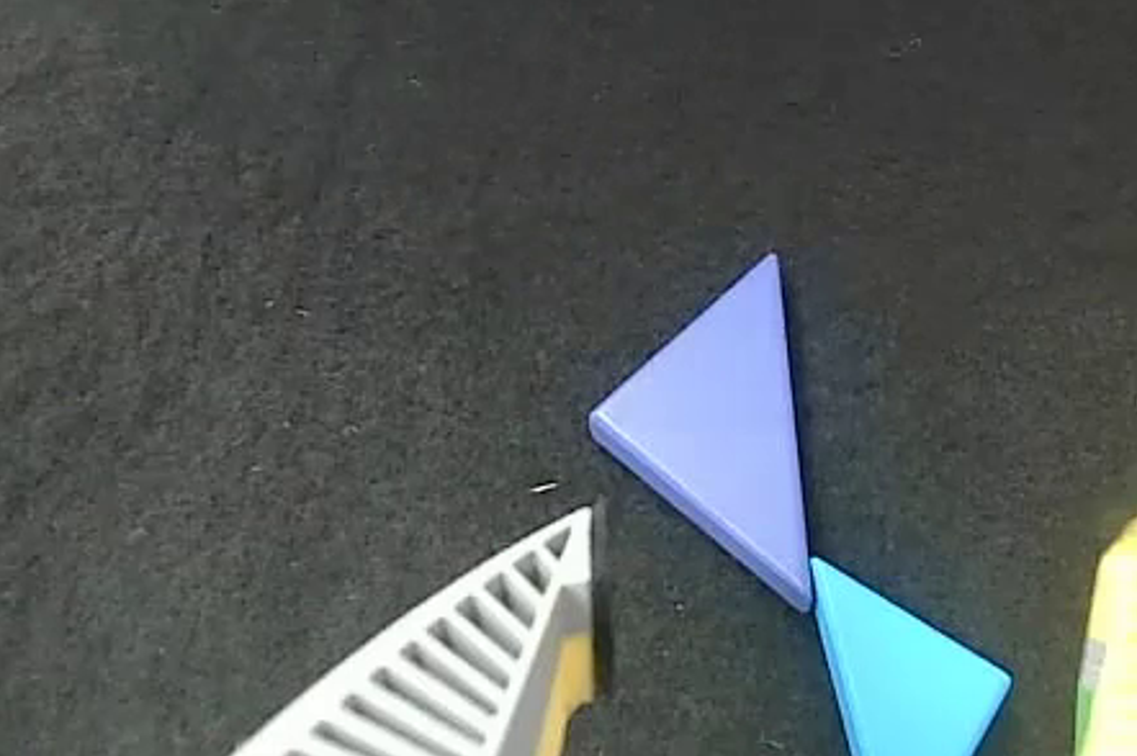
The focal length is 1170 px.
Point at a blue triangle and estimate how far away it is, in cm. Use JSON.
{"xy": [906, 698], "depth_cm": 17.3}
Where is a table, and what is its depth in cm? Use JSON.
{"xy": [261, 42], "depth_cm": 25.2}
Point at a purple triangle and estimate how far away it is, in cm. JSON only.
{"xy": [718, 430], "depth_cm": 19.3}
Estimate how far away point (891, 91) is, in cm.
24.2
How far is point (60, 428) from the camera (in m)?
0.206
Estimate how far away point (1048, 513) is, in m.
0.194
